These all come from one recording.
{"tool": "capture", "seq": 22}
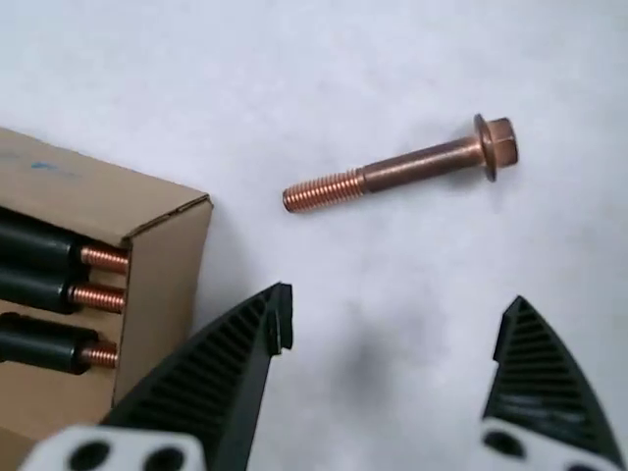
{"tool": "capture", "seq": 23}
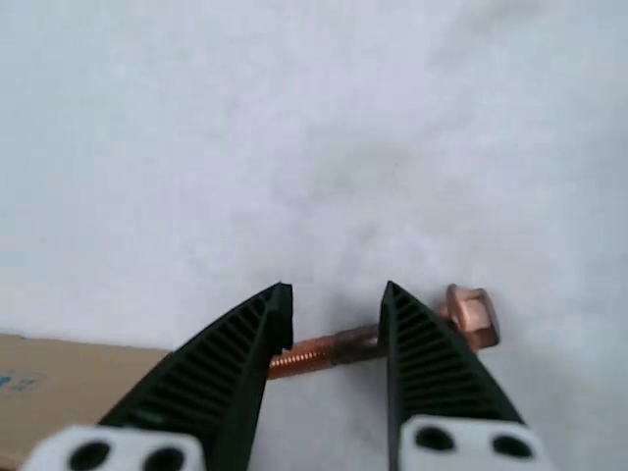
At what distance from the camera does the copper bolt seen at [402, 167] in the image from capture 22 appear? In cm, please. The z-distance from the camera to the copper bolt seen at [402, 167] in the image from capture 22 is 14.4cm.
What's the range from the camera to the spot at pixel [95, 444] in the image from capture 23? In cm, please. The range from the camera to the spot at pixel [95, 444] in the image from capture 23 is 7.3cm.
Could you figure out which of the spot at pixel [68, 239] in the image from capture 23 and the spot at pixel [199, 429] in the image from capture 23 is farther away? Of the spot at pixel [68, 239] in the image from capture 23 and the spot at pixel [199, 429] in the image from capture 23, the more remote from the camera is the spot at pixel [68, 239] in the image from capture 23.
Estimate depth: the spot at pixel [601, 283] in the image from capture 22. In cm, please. The z-distance from the camera to the spot at pixel [601, 283] in the image from capture 22 is 15.0cm.
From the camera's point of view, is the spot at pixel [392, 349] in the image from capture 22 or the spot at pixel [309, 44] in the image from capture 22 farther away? Of the spot at pixel [309, 44] in the image from capture 22 and the spot at pixel [392, 349] in the image from capture 22, the more remote from the camera is the spot at pixel [392, 349] in the image from capture 22.
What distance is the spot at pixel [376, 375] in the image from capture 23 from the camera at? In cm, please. The estimated depth of the spot at pixel [376, 375] in the image from capture 23 from the camera is 14.5cm.
